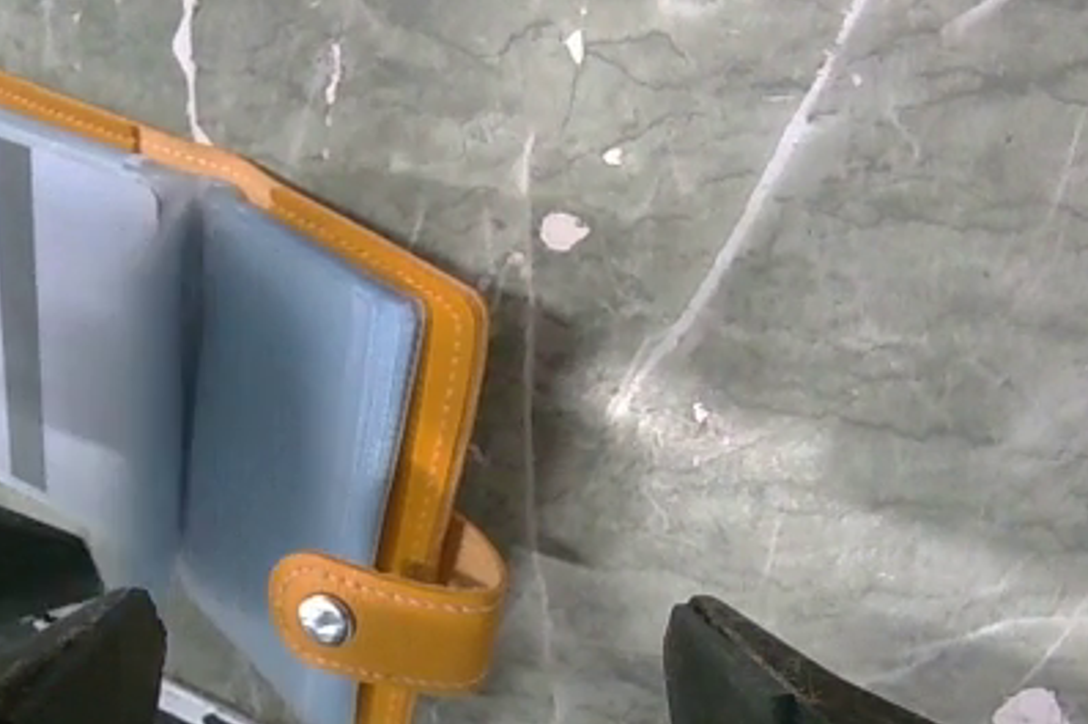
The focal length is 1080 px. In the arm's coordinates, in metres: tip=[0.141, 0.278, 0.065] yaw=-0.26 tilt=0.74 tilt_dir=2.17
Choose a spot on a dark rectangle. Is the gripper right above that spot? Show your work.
Dark rectangle: at (9, 163)
Going straight down, the gripper lands at: (613, 475)
Gap right in the picture ≈ -0.141 m
Gap up in the picture ≈ 0.043 m
Picture right, in the arm's axes = (cos(yaw), sin(yaw)) = (cos(-0.26), sin(-0.26)) = (0.966, -0.257)
Picture up, in the arm's axes = (-sin(yaw), cos(yaw)) = (0.257, 0.966)
Move = gap right × picture right + gap up × picture up = -0.141 × (0.966, -0.257) + 0.043 × (0.257, 0.966) = (-0.125, 0.078) m
Target = tip + move = (0.141, 0.278) + (-0.125, 0.078) = (0.016, 0.356) m
Distance to move = √((-0.125)² + 0.078²) = 0.147 m
Lined up (within 0.02 m)? 0.147 ≥ 0.02, so no
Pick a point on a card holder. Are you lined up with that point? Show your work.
Card holder: at (223, 377)
Going straight down, the gripper lands at: (613, 475)
Gap right in the picture ≈ -0.079 m
Gap up in the picture ≈ 0.007 m
Picture right, in the arm's axes = (cos(yaw), sin(yaw)) = (cos(-0.26), sin(-0.26)) = (0.966, -0.257)
Picture up, in the arm's axes = (-sin(yaw), cos(yaw)) = (0.257, 0.966)
Move = gap right × picture right + gap up × picture up = -0.079 × (0.966, -0.257) + 0.007 × (0.257, 0.966) = (-0.075, 0.027) m
Target = tip + move = (0.141, 0.278) + (-0.075, 0.027) = (0.066, 0.305) m
Distance to move = √((-0.075)² + 0.027²) = 0.080 m
Lined up (within 0.02 m)? 0.080 ≥ 0.02, so no
